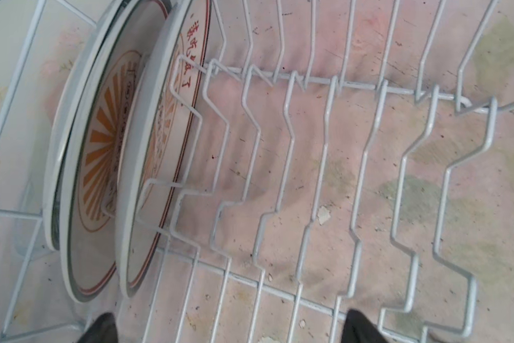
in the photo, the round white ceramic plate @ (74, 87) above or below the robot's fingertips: Above.
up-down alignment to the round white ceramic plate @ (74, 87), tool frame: 2.4 cm up.
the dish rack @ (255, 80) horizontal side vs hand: Right.
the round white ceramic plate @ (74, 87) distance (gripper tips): 13.7 cm.
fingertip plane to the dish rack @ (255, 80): 22.7 cm.
